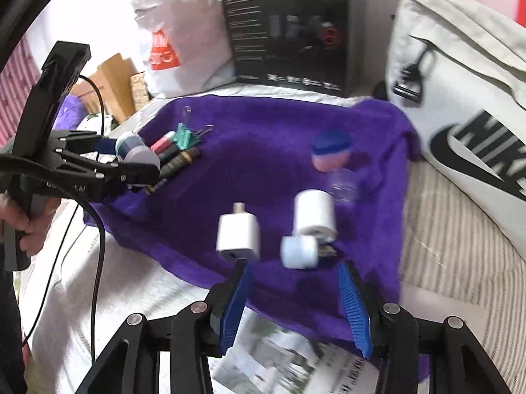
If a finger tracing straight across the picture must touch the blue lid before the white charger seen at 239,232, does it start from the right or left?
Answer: right
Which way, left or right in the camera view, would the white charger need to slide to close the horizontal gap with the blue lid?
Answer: right
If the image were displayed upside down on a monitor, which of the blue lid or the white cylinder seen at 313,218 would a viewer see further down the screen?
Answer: the blue lid
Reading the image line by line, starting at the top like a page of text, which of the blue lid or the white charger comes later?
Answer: the white charger
